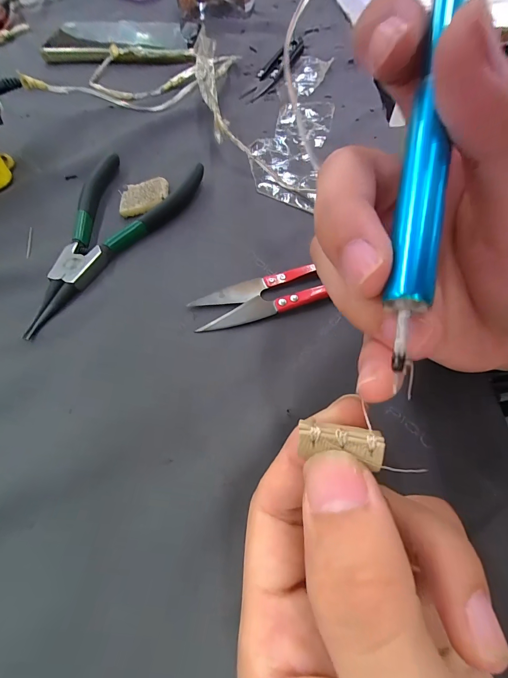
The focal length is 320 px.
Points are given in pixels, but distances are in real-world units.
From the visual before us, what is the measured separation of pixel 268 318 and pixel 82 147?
0.706 feet

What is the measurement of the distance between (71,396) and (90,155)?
196 mm

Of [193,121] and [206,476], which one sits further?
[193,121]

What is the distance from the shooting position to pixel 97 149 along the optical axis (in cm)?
25.4

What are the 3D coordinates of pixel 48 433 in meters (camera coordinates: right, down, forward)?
(-0.090, 0.041, 0.142)

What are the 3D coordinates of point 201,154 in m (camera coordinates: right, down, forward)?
(-0.039, -0.139, 0.246)

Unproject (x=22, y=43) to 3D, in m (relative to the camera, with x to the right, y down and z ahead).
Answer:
(-0.267, -0.342, 0.376)

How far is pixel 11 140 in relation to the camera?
26.4 centimetres

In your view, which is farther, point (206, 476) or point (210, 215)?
point (210, 215)

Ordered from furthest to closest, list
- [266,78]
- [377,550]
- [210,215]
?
[266,78], [210,215], [377,550]

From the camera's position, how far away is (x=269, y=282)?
0.178 meters

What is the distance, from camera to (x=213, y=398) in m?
0.149

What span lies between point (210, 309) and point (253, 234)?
64 mm

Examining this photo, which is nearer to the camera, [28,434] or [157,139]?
[28,434]

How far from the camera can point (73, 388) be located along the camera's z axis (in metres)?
0.155

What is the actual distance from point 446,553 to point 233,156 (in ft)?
0.833

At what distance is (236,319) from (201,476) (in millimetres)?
76

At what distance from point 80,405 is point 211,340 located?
67 millimetres

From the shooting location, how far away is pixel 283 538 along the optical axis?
0.291 feet

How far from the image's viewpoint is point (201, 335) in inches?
6.54

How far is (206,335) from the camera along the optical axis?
166 mm

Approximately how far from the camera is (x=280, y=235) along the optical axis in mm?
202

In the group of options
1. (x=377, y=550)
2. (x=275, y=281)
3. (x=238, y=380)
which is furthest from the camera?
(x=275, y=281)
